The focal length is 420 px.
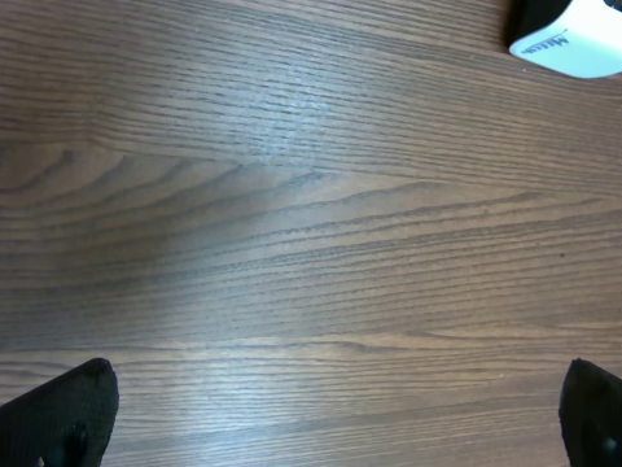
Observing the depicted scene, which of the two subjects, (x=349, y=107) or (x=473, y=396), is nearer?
(x=349, y=107)

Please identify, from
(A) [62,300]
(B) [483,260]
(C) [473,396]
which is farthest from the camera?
(C) [473,396]

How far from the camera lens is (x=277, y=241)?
28.5 centimetres

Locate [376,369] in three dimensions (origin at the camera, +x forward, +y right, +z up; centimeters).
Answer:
(33.4, 5.3, -10.8)

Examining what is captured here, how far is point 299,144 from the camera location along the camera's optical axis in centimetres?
27.2

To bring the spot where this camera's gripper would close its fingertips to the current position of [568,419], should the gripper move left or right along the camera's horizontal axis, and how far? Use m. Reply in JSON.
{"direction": "right", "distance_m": 0.050}

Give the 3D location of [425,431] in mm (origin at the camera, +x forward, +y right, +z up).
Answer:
(366, 102, -175)

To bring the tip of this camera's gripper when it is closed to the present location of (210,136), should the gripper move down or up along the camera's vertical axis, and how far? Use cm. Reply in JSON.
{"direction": "up", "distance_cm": 9.2}

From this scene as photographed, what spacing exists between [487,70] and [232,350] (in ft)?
0.88

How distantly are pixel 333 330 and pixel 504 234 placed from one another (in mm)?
160

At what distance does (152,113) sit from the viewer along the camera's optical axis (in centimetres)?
24.5

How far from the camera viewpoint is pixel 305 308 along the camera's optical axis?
303mm

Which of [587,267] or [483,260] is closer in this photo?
[483,260]

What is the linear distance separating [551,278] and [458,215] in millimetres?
122

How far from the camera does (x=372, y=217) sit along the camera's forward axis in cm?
29.9

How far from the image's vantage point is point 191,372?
0.958 ft

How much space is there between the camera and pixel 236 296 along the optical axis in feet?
0.94

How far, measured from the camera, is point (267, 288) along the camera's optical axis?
291 millimetres

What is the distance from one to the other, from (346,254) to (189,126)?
0.439 ft

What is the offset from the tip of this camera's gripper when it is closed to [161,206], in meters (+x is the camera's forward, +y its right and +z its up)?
(0.165, -0.094, 0.050)

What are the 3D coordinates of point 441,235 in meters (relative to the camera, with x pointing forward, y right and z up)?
(0.319, 0.100, -0.001)

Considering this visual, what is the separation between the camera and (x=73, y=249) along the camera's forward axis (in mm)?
252

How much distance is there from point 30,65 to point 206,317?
173mm

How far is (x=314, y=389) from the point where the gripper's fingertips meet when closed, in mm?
243

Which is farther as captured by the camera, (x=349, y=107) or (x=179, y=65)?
(x=349, y=107)

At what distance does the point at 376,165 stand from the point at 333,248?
0.213 ft

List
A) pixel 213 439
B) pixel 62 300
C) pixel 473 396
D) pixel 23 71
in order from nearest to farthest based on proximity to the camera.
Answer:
pixel 23 71 → pixel 62 300 → pixel 213 439 → pixel 473 396
